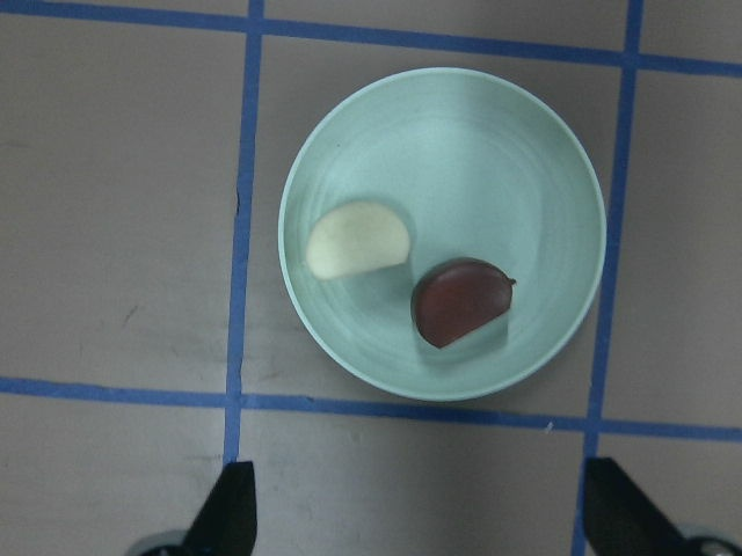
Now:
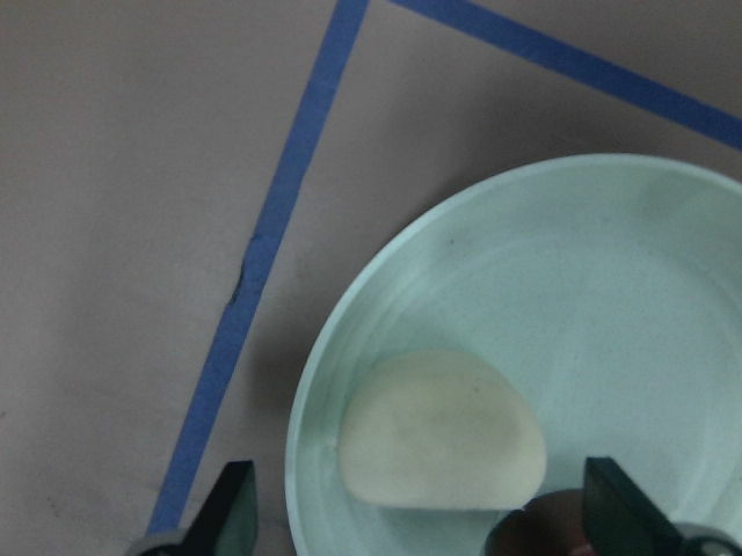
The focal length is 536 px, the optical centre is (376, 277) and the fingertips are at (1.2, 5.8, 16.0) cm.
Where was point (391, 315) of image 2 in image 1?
[320, 194]
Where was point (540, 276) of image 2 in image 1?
[394, 151]
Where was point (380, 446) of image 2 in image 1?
[323, 247]
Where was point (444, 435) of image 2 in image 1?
[352, 232]
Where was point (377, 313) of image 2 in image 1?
[311, 194]
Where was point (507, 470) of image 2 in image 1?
[388, 242]
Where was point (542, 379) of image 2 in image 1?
[412, 207]
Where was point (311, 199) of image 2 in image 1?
[262, 146]
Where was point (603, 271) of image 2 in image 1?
[426, 139]
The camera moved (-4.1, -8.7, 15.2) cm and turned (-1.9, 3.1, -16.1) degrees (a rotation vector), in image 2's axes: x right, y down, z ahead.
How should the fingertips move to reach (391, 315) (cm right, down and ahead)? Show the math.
Same point in image 1: (320, 194)
Lens distortion: small
With the camera's turn undone = (320, 194) rotated by (1.9, -3.1, 16.1) degrees = (319, 159)
Disparity in y = 159 − 315 = -156 px
Pixels from centre = 159 − 277 = -118 px
Depth = (focal length × move down − pixels from centre × move ahead) ÷ disparity = (536 × (-8.7) − (-118) × 15.2) ÷ (-156) = (-4663.2 − (-1793.6)) ÷ (-156) = -2869.6 ÷ (-156) = 18.4 cm
Right of the camera = (x − centre x) × depth ÷ focal length = (391 − 376) × 18.4 ÷ 536 = 0.5 cm
Down from the camera = (y − centre y) × depth ÷ focal length = (315 − 277) × 18.4 ÷ 536 = 1.3 cm
Offset = (right, down, depth) − fingertips = (0.5, 1.3, 18.4) − (1.2, 5.8, 16.0) = (-0.7, -4.5, 2.4) cm
If I closed now, would that point be between the fingertips? no
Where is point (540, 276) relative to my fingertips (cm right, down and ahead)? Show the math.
Same point in image 1: (394, 151)
Lens distortion: small
With the camera's turn undone = (394, 151) rotated by (1.9, -3.1, 16.1) degrees = (402, 139)
Disparity in x = 402 − 540 = -138 px
Pixels from centre = 402 − 376 = 26 px
Depth = (focal length × move right − pixels from centre × move ahead) ÷ disparity = (536 × (-4.1) − 26 × 15.2) ÷ (-138) = (-2197.6 − 395.2) ÷ (-138) = -2592.8 ÷ (-138) = 18.8 cm
Right of the camera = (x − centre x) × depth ÷ focal length = (540 − 376) × 18.8 ÷ 536 = 5.8 cm
Down from the camera = (y − centre y) × depth ÷ focal length = (276 − 277) × 18.8 ÷ 536 = 0.0 cm
Offset = (right, down, depth) − fingertips = (5.8, 0.0, 18.8) − (1.2, 5.8, 16.0) = (4.6, -5.8, 2.8) cm
If I closed now, would that point be between the fingertips? no
